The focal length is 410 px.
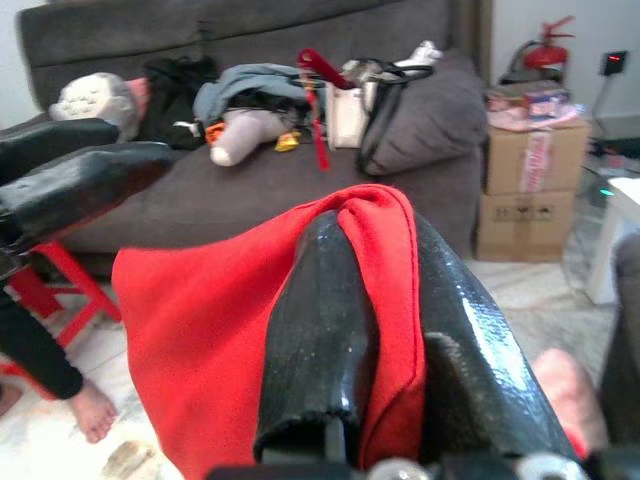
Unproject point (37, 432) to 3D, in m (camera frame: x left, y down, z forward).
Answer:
(0.728, 0.512, 1.056)

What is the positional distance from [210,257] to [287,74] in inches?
44.43

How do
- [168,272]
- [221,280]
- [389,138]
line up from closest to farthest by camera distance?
[221,280] → [168,272] → [389,138]

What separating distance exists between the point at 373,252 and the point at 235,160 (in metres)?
0.98

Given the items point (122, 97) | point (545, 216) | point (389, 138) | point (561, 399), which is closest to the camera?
point (561, 399)

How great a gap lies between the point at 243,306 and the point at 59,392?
112.8 cm

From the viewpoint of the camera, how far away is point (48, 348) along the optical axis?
94.9 centimetres

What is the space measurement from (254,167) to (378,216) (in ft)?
3.37

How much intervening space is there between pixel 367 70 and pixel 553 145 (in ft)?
1.63

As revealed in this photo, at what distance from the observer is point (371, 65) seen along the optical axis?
1.09 m

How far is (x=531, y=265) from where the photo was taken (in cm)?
116.0

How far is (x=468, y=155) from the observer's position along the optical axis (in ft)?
2.83

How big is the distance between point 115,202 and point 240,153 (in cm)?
86.7

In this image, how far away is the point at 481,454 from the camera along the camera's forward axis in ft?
0.19

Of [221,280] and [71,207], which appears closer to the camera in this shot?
[221,280]

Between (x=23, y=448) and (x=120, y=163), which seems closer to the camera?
(x=120, y=163)

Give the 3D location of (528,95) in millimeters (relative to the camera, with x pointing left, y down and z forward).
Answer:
(-523, -348, 1002)

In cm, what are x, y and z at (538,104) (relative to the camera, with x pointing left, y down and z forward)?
(-53.3, -31.7, 97.6)

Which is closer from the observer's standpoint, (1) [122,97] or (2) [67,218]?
(2) [67,218]

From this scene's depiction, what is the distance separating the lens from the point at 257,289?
0.11 metres

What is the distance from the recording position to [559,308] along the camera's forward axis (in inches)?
40.39

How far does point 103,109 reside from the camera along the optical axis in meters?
1.30

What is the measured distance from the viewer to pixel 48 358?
95.0 cm
